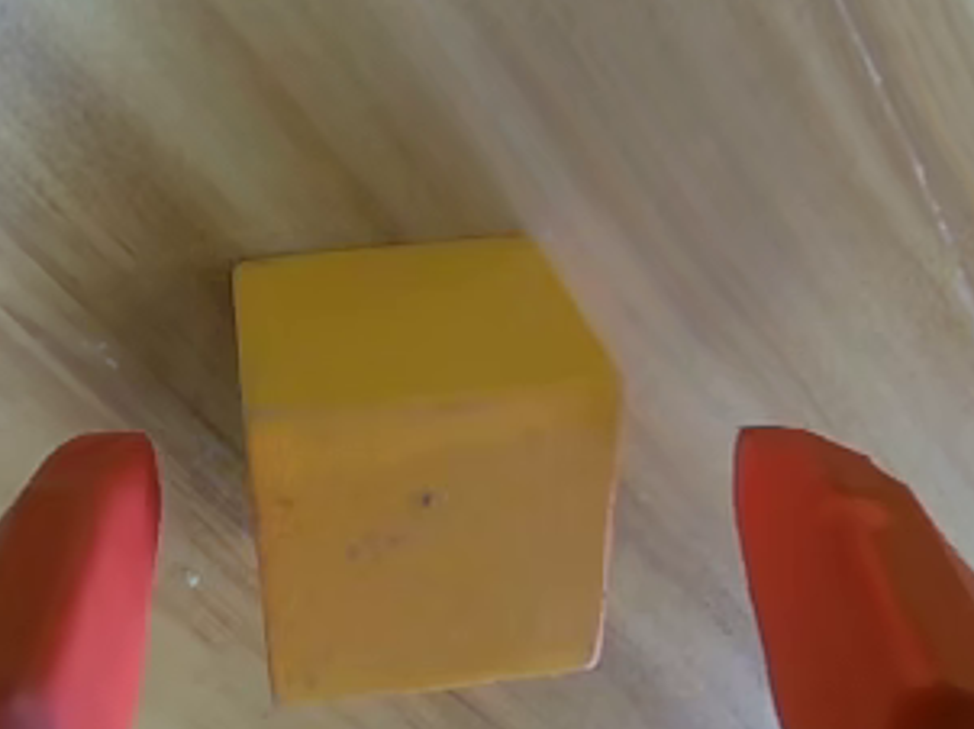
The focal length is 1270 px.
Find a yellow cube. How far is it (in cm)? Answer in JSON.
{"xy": [430, 391], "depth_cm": 13.1}
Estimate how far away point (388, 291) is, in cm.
15.0
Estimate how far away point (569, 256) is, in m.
0.166
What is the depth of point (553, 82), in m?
0.153
